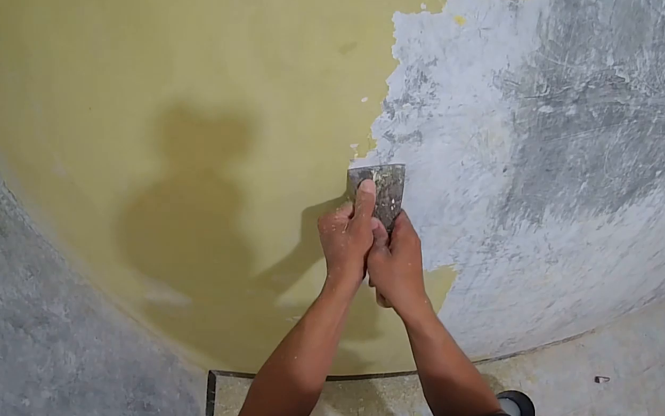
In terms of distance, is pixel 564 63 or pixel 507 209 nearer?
pixel 564 63

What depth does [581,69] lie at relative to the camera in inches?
10.73

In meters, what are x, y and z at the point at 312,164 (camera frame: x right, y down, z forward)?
(-0.025, -0.053, 0.401)

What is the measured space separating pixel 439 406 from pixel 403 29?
46.3 centimetres

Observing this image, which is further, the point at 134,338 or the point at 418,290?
the point at 134,338

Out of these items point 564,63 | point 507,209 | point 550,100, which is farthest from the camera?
point 507,209

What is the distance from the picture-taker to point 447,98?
323mm

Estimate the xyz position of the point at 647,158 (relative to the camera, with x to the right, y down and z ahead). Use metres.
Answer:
(0.551, -0.069, 0.368)

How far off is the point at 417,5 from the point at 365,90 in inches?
4.09

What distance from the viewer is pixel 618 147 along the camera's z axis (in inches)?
14.05

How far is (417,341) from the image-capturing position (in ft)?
1.182

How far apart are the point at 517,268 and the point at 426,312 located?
1.237 ft

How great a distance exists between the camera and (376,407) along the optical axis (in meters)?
1.271

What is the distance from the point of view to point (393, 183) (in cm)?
40.0

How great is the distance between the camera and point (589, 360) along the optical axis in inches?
45.77

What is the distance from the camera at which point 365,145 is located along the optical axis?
37.7 cm

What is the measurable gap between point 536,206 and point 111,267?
918mm

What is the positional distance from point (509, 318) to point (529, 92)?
779 mm

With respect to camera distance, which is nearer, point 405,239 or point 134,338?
point 405,239

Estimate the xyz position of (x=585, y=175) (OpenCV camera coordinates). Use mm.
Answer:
(401, -42, 404)

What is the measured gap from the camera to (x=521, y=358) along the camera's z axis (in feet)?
4.204

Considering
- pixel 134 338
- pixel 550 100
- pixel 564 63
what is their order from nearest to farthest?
pixel 564 63 → pixel 550 100 → pixel 134 338

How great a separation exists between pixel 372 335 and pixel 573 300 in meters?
0.712
